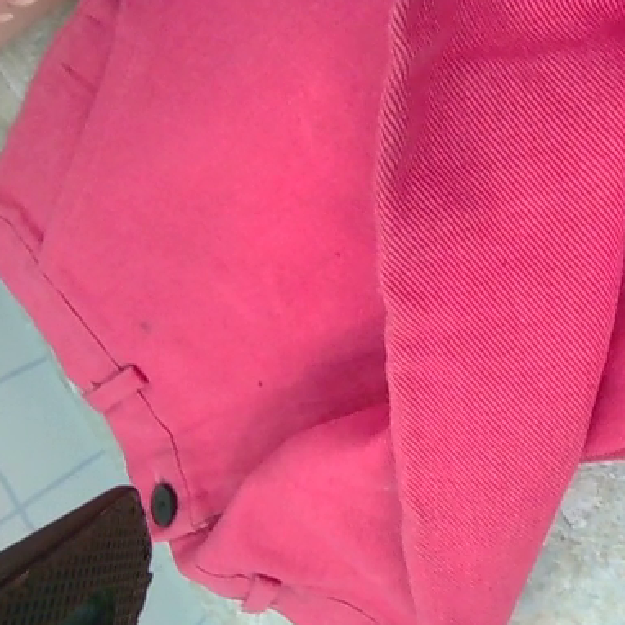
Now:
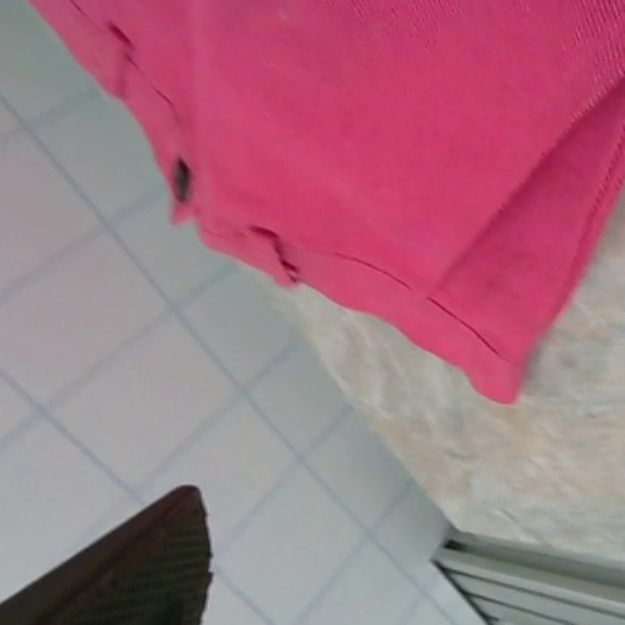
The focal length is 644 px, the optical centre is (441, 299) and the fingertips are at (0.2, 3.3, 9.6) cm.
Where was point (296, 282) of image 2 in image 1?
[266, 609]
